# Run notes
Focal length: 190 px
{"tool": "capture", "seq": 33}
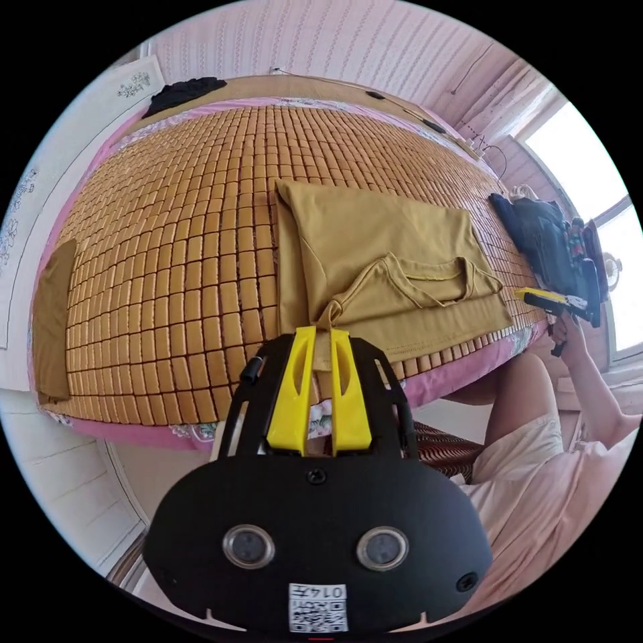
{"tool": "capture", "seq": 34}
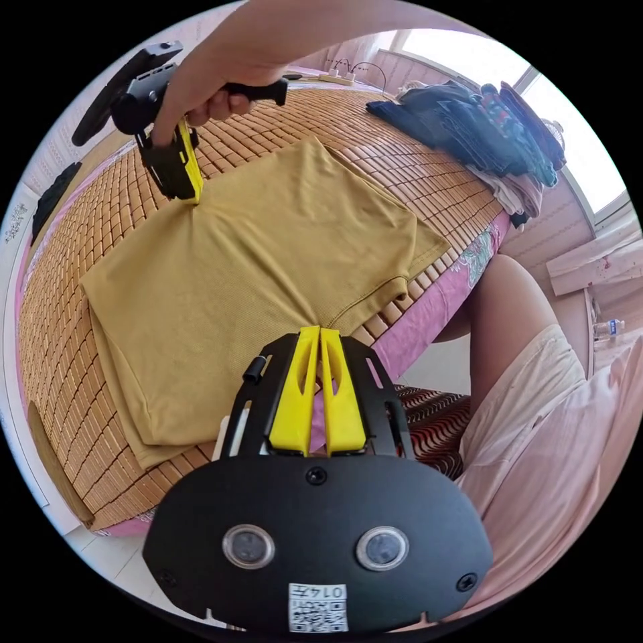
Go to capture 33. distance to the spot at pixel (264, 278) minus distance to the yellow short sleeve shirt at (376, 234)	-2 inches
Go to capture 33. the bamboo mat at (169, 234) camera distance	8 inches
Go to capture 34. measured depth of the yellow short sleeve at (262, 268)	7 inches
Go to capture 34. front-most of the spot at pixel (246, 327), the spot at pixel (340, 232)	The spot at pixel (246, 327)
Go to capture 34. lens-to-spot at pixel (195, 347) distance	6 inches
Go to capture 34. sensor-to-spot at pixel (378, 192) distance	9 inches
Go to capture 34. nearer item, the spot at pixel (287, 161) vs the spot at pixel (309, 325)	The spot at pixel (309, 325)
